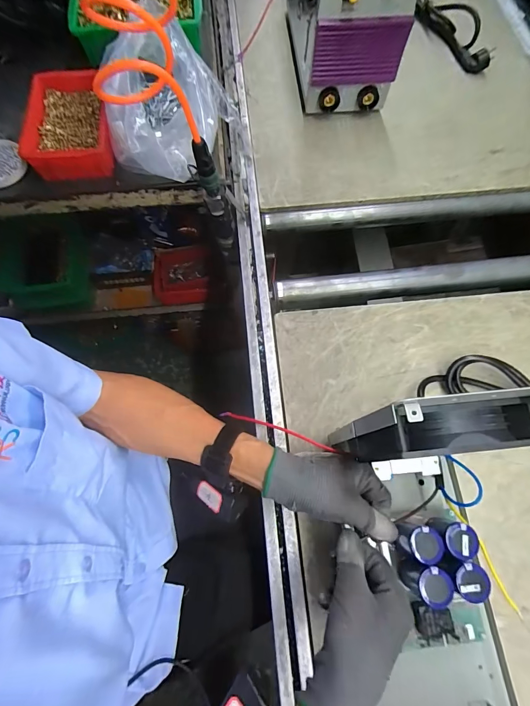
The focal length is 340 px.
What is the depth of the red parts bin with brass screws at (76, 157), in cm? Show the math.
Edges: (64, 70), (64, 180)
Real span ≈ 19.4 cm
Span in the image = 180 − 70 = 110 px
Depth = focal length × real span ÷ span in the image = 340 × 19.4 ÷ 110 = 60.0 cm
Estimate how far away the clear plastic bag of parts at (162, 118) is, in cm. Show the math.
Edges: (139, 32), (189, 181)
Real span ≈ 26.6 cm
Span in the image = √((189 − 139)² + (181 − 32)²) = 157 px
Depth = focal length × real span ÷ span in the image = 340 × 26.6 ÷ 157 = 57.6 cm
